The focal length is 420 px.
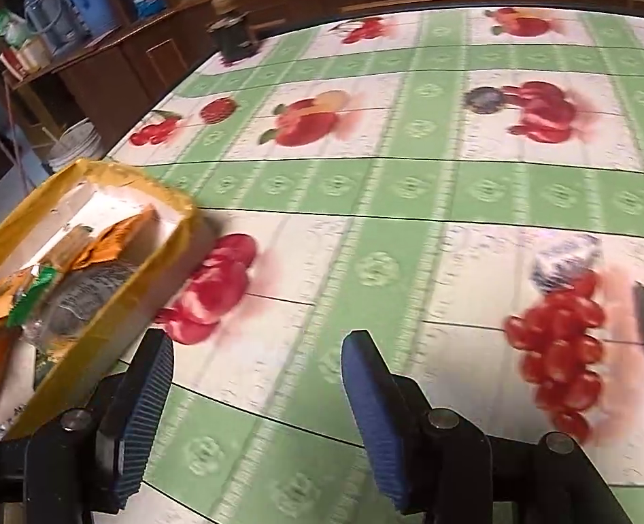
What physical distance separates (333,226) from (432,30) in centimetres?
30.6

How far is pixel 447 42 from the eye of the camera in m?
0.39

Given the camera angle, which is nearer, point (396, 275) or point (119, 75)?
point (396, 275)

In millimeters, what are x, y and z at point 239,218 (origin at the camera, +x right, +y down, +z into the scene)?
(-59, -31, 297)

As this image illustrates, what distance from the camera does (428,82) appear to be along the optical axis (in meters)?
0.34

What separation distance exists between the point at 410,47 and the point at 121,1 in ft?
4.36

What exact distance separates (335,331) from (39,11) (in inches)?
67.51

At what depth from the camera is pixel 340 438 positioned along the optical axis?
0.18 meters

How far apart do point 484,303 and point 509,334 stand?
0.02 meters

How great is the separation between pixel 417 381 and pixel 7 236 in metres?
0.35

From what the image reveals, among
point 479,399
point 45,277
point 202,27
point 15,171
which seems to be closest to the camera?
point 479,399

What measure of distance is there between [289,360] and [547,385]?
129 mm

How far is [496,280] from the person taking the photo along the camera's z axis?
0.21 meters

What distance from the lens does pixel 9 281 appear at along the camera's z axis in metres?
0.26

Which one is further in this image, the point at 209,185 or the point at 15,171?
the point at 15,171

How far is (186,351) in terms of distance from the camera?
0.23 m

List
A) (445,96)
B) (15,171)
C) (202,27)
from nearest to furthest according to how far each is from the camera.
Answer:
(445,96) < (202,27) < (15,171)

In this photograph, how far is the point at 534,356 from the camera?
0.17m

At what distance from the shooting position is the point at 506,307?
0.641ft

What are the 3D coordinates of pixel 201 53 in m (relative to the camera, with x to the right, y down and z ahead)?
(-0.408, -0.738, 1.307)

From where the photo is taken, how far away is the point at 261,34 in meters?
0.55

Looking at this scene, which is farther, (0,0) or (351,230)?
(0,0)

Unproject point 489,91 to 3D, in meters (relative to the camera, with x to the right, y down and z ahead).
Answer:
(0.143, -0.136, 0.307)
